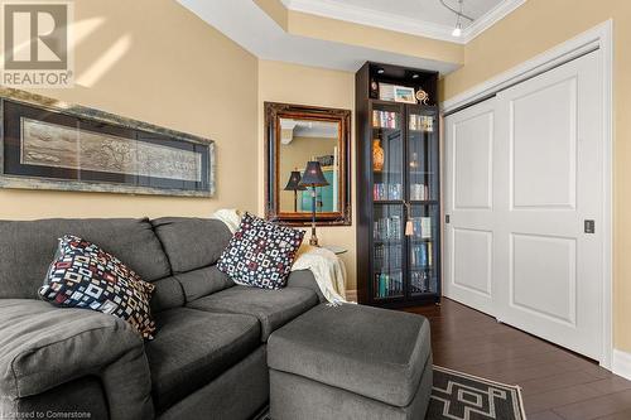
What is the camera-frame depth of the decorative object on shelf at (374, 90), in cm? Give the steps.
Edges: (374, 80), (374, 98)
True span across the line of sight ≈ 19.6 cm
Span in the image = 98 - 80 = 18 px
Focal length ≈ 310 px
Depth = focal length * true span / span in the image = 310 * 19.6 / 18 = 337.6 cm
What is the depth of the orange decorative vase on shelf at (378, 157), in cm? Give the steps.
Edges: (377, 138), (379, 171)
True span across the line of sight ≈ 33.8 cm
Span in the image = sqrt((379 - 377)^2 + (171 - 138)^2) = 33 px
Depth = focal length * true span / span in the image = 310 * 33.8 / 33 = 317.5 cm
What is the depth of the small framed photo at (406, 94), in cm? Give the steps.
Edges: (393, 94), (415, 94)
True span across the line of sight ≈ 22.7 cm
Span in the image = 415 - 393 = 22 px
Depth = focal length * true span / span in the image = 310 * 22.7 / 22 = 319.9 cm
